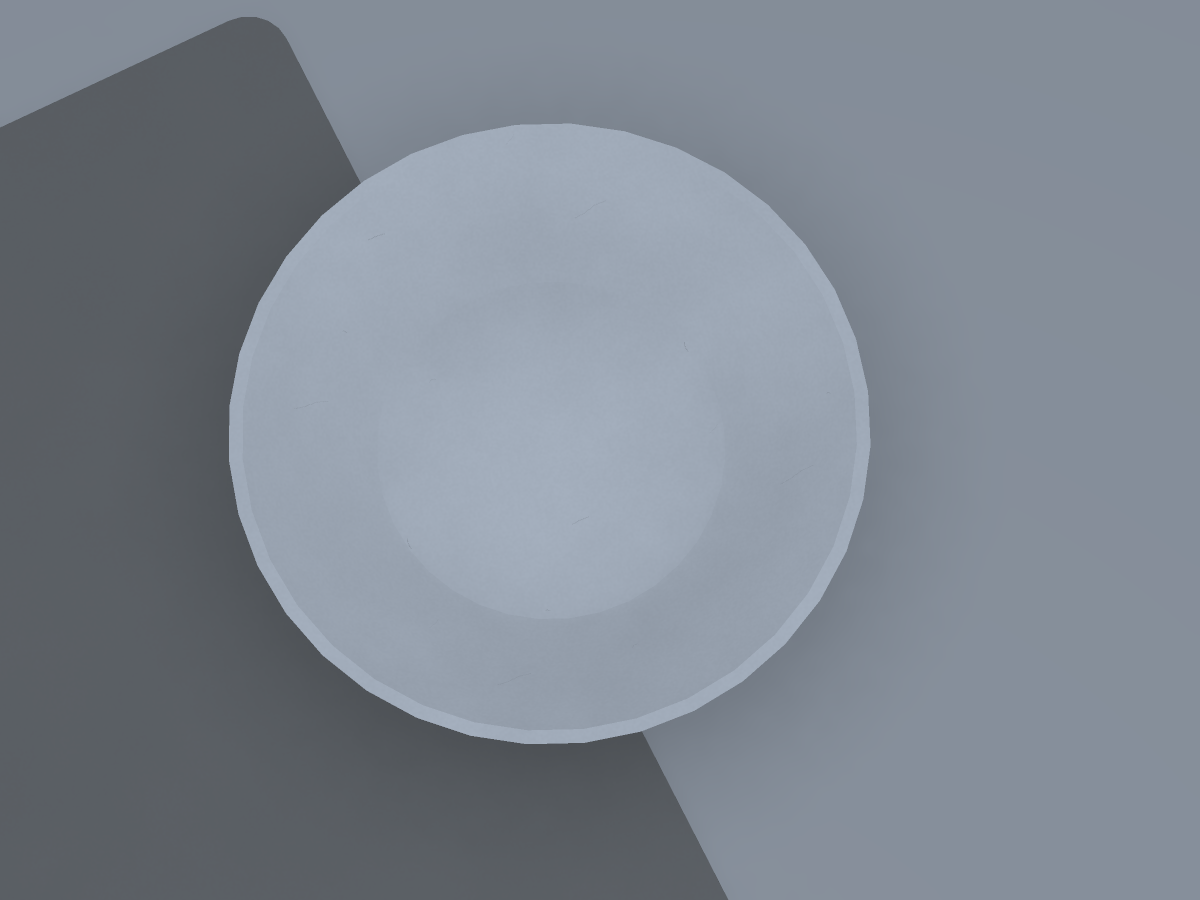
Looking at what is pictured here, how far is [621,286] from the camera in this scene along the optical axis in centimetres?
71.4

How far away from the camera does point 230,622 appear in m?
0.70

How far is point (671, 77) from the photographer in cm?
73.2

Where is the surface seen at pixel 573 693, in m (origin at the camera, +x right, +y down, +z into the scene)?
(-0.006, 0.053, 0.679)

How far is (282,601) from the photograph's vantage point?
677 mm

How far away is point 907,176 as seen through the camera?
72.6 cm

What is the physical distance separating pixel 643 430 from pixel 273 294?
88 mm

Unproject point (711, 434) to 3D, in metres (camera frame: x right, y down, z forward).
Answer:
(0.025, -0.003, 0.706)

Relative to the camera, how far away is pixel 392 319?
2.326ft

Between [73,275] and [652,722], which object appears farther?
[73,275]

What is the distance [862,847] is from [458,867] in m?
0.09

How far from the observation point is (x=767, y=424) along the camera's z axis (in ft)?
2.30

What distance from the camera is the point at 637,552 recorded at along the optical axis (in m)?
0.70

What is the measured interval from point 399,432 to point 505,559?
0.04m

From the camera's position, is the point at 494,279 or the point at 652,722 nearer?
the point at 652,722

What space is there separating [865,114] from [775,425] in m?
0.08
